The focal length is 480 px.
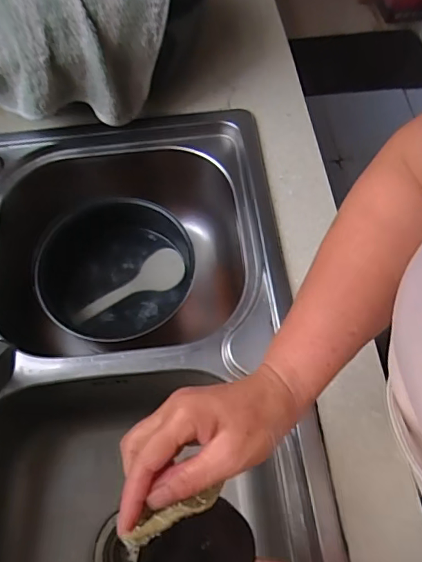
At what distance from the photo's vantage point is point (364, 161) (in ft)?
5.458

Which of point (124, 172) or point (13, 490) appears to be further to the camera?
point (124, 172)

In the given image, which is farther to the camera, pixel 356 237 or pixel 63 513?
pixel 63 513

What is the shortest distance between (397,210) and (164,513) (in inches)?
9.94

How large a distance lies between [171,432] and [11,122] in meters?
0.531

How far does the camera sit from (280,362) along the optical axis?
0.353 meters

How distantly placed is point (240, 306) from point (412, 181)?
249mm

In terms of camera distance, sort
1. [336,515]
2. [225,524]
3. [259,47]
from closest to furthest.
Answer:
[225,524]
[336,515]
[259,47]

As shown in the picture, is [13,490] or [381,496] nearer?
[381,496]

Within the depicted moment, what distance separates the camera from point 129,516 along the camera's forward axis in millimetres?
312

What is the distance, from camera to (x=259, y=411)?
1.081ft

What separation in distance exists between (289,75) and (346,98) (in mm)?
1121

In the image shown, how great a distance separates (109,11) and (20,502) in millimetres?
586

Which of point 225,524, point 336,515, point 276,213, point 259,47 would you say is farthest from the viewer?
point 259,47

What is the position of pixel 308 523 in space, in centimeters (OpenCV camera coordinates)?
(8.5, 21.2, 44.9)

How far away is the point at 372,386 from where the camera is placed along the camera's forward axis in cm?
48.5

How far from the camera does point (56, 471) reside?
625 mm

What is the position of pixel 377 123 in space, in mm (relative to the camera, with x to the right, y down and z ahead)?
(582, -555, 1685)

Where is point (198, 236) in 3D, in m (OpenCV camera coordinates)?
(-0.019, -0.069, 0.732)

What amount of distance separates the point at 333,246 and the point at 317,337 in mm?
74

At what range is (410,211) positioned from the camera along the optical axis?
0.331m

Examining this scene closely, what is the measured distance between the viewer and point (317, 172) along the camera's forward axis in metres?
0.607

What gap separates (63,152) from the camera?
2.048ft
